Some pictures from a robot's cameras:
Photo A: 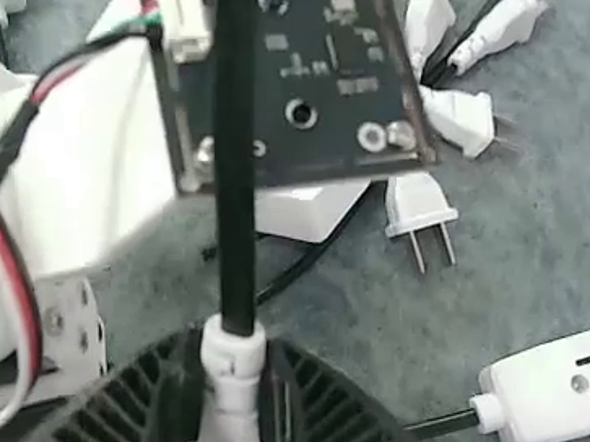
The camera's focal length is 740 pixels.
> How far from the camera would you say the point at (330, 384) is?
Approx. 11.8 cm
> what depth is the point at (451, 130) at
Approx. 27.7 cm
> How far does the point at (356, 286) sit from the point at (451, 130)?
Approx. 7.1 cm
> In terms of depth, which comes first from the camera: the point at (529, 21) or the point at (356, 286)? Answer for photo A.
The point at (356, 286)
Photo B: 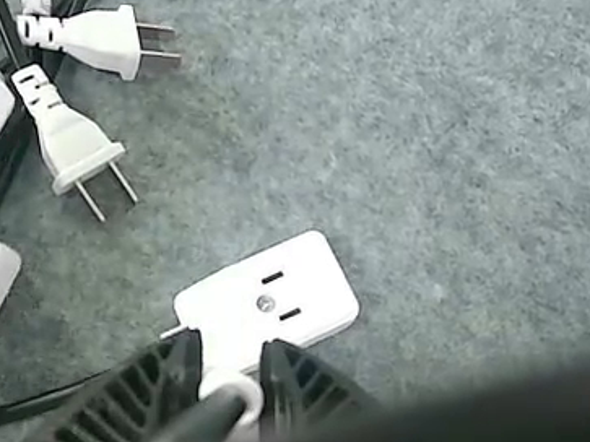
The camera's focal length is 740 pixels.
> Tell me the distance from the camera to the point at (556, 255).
Approx. 26.3 cm
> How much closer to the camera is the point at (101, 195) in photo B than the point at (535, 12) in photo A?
6.3 cm
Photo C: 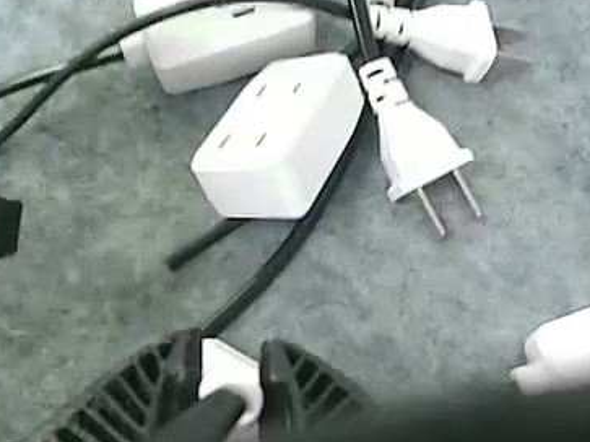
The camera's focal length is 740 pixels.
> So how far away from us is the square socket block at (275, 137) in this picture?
Approx. 18.3 cm
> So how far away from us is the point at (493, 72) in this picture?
Approx. 23.7 cm
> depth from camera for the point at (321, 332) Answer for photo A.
Approx. 24.7 cm
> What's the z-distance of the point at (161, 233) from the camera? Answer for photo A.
Approx. 25.0 cm
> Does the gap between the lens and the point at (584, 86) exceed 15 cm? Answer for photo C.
Yes
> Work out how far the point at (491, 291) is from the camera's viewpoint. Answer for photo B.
Approx. 25.3 cm
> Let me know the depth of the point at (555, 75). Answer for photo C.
Approx. 23.7 cm
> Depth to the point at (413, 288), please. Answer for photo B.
Approx. 24.8 cm
